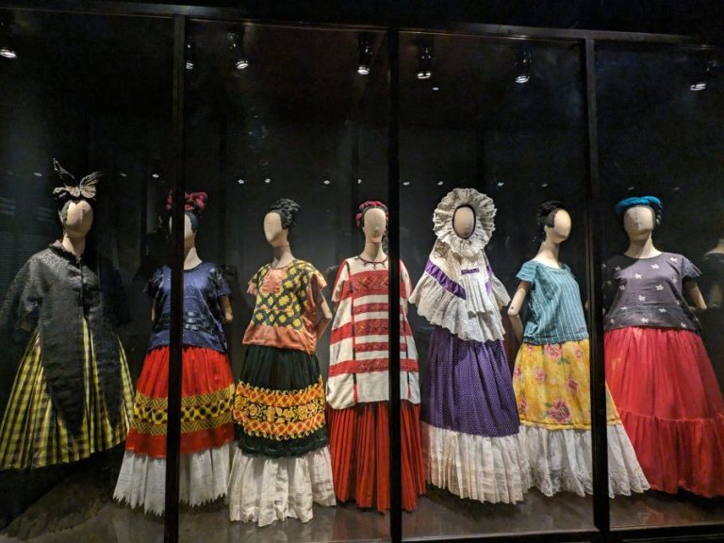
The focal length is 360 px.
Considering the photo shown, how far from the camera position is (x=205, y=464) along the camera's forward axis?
1408 millimetres

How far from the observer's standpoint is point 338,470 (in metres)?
1.54

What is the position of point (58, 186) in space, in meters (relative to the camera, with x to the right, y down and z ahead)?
(-1.29, -0.36, 1.37)

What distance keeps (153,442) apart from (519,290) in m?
1.72

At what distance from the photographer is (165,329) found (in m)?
1.36

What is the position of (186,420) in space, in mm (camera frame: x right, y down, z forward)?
(-722, 607, 1377)

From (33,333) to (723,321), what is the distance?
119 inches

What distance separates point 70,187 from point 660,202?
269cm

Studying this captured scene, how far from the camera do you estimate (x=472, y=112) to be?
188 cm

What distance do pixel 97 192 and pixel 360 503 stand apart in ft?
5.65

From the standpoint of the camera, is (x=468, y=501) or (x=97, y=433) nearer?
(x=97, y=433)

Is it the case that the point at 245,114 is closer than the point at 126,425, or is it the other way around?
the point at 126,425

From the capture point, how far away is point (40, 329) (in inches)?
49.6

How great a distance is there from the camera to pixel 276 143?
1659 millimetres

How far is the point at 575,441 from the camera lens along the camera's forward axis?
5.66 ft

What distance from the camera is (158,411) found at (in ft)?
4.40

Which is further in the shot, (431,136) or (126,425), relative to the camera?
(431,136)

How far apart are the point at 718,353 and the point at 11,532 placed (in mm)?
3090

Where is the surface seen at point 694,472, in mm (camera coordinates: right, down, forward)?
(1430, 883, 1791)

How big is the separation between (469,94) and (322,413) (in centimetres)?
165

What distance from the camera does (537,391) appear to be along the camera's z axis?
1.75 metres
